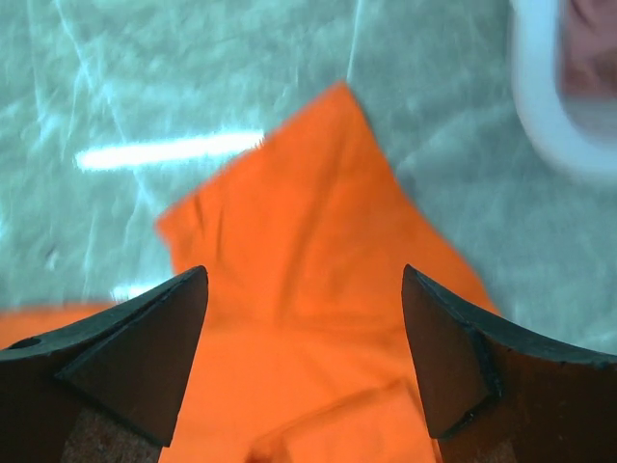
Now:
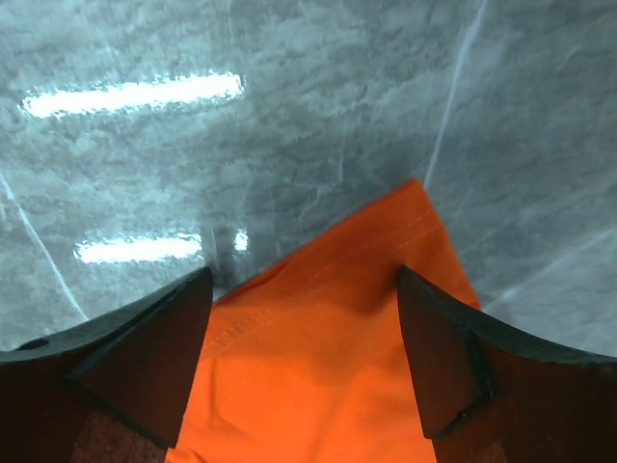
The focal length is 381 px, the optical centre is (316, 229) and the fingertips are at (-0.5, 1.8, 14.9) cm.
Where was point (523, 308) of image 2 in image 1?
[421, 169]
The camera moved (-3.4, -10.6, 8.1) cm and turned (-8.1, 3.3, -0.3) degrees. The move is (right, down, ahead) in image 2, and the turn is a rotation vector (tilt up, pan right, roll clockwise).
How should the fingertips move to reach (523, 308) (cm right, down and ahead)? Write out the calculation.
Same point in image 1: (421, 169)
Lens distortion: small
Corrected for the turn = (421, 169) rotated by (8.1, -3.3, 0.3) degrees = (401, 114)
Parallax in y = 114 - 308 = -194 px
Pixels from centre = 114 - 229 = -115 px
Depth = (focal length * move down - pixels from centre * move ahead) / parallax = (381 * (-10.6) - (-115) * 8.1) / (-194) = (-4038.6 - (-931.5)) / (-194) = -3107.1 / (-194) = 16.0 cm
Right of the camera = (x - centre x) * depth / focal length = (523 - 316) * 16.0 / 381 = 8.7 cm
Down from the camera = (y - centre y) * depth / focal length = (308 - 229) * 16.0 / 381 = 3.3 cm
From the fingertips = (right, down, depth) - fingertips = (8.7, 3.3, 16.0) - (-0.5, 1.8, 14.9) = (9.2, 1.5, 1.1) cm
Would the fingertips close on that exact spot? no
